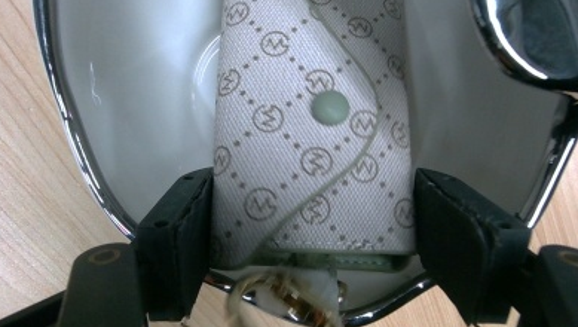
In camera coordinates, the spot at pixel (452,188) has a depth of 7.9 centimetres.
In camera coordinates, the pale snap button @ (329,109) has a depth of 8.1 centimetres.
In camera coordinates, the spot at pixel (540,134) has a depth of 7.6 centimetres.
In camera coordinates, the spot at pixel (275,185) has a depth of 7.9 centimetres.
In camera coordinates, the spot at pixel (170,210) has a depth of 6.9 centimetres.
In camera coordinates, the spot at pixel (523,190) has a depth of 8.0 centimetres.
